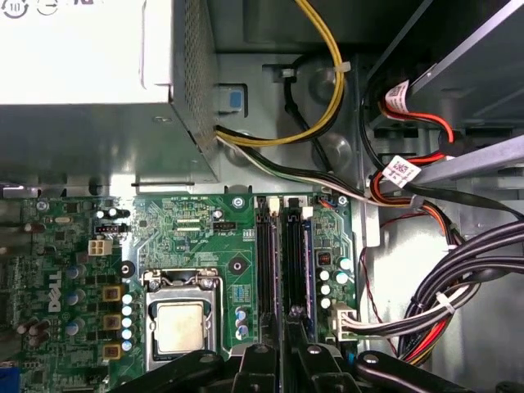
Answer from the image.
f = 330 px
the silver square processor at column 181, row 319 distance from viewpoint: 21 cm
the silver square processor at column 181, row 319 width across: 3 cm
